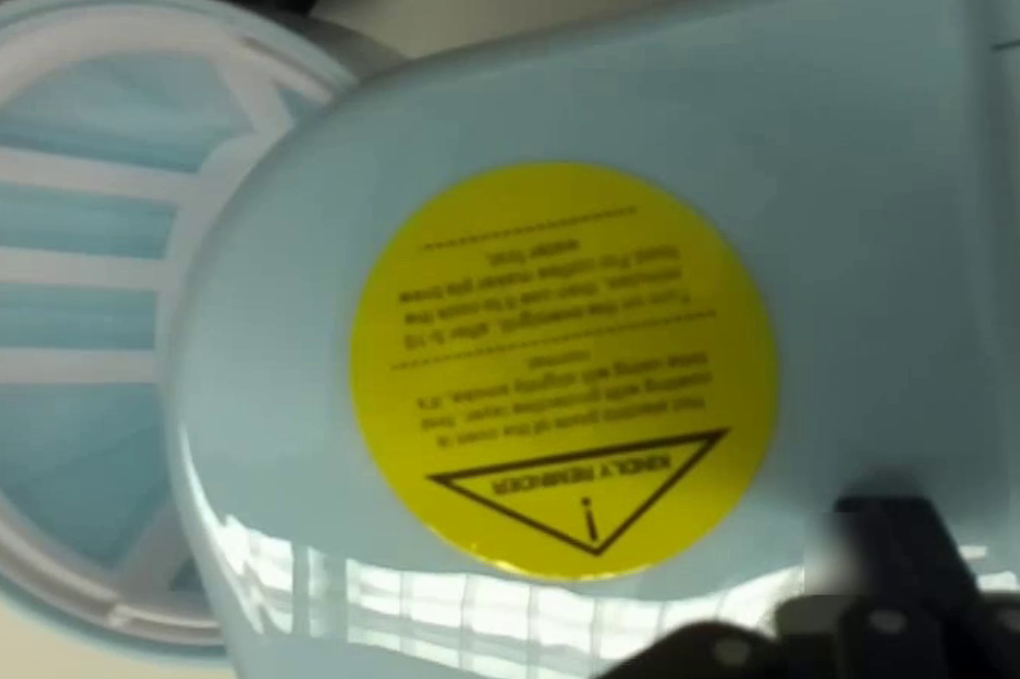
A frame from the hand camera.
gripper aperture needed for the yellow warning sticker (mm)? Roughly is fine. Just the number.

64

